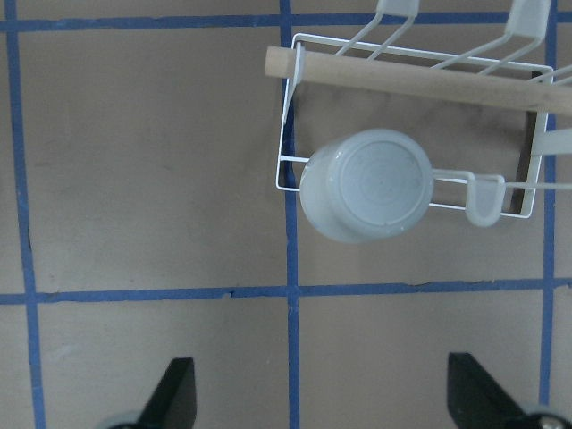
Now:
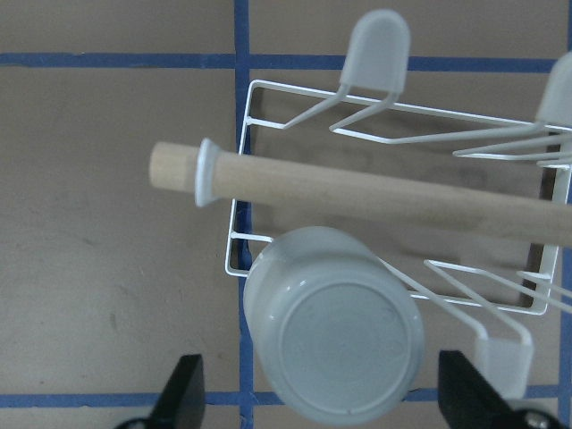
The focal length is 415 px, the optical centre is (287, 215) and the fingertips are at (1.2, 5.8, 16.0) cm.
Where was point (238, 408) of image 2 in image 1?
[286, 299]
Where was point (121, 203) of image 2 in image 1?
[193, 135]
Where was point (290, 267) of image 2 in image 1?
[343, 140]
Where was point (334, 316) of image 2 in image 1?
[375, 163]
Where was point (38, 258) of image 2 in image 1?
[128, 181]
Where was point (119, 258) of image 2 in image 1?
[191, 180]
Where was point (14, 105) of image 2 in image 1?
[108, 59]
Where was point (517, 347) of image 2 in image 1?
[496, 185]
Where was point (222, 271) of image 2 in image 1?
[273, 187]
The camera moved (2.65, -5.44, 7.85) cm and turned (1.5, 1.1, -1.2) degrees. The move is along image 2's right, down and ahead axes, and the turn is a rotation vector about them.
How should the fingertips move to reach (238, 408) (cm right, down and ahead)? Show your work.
In image 1: (286, 299)
Lens distortion: small
Without the rotation = (286, 299) rotated by (-1.5, -1.1, 1.2) degrees = (276, 310)
Parallax in y = 310 - 408 = -98 px
Pixels from centre = 310 - 215 = 95 px
Depth = (focal length · move down - pixels from centre · move ahead) / parallax = (415 · (-5.44) - 95 · 7.85) / (-98) = (-2257.6 - 745.75) / (-98) = -3003.35 / (-98) = 30.6 cm
Right of the camera = (x - centre x) · depth / focal length = (238 - 287) · 30.6 / 415 = -3.6 cm
Down from the camera = (y - centre y) · depth / focal length = (408 - 215) · 30.6 / 415 = 14.2 cm
Offset = (right, down, depth) - fingertips = (-3.6, 14.2, 30.6) - (1.2, 5.8, 16.0) = (-4.8, 8.4, 14.6) cm
Between the fingers? no
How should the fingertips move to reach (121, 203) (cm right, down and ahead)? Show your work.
In image 1: (193, 135)
Lens distortion: small
Without the rotation = (193, 135) rotated by (-1.5, -1.1, 1.2) degrees = (187, 144)
Parallax in x = 187 - 121 = 66 px
Pixels from centre = 187 - 287 = -100 px
Depth = (focal length · move right - pixels from centre · move ahead) / parallax = (415 · 2.65 - (-100) · 7.85) / 66 = (1099.75 - (-785)) / 66 = 1884.75 / 66 = 28.6 cm
Right of the camera = (x - centre x) · depth / focal length = (121 - 287) · 28.6 / 415 = -11.4 cm
Down from the camera = (y - centre y) · depth / focal length = (203 - 215) · 28.6 / 415 = -0.8 cm
Offset = (right, down, depth) - fingertips = (-11.4, -0.8, 28.6) - (1.2, 5.8, 16.0) = (-12.6, -6.6, 12.6) cm
Between the fingers? no
